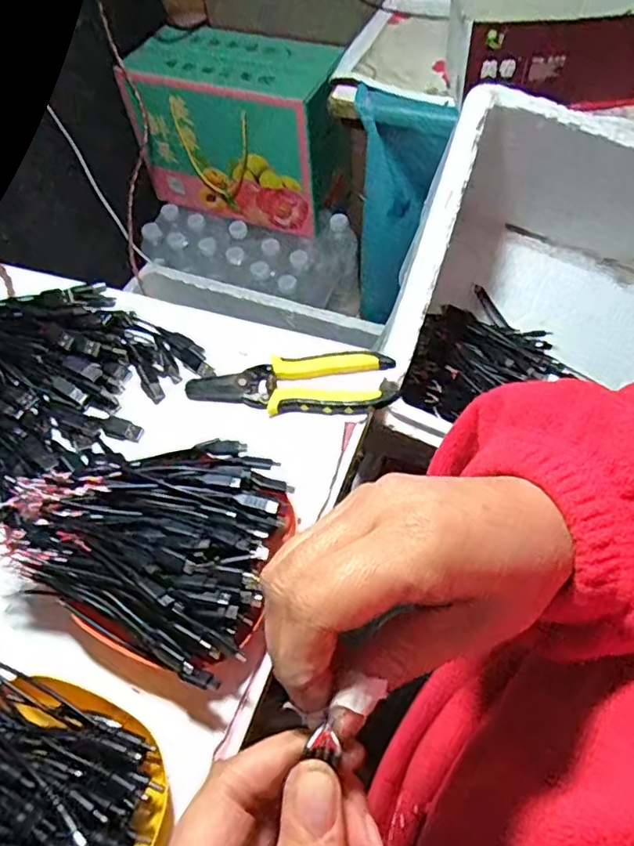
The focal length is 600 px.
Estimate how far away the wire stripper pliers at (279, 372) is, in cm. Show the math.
Opposite edges: (184, 389), (398, 385)
Actual span across the view ≈ 17.5 cm
Span in the image = √((398 − 184)² + (389 − 385)²) = 214 px
Depth = focal length × actual span ÷ span in the image = 600 × 17.5 ÷ 214 = 49.1 cm
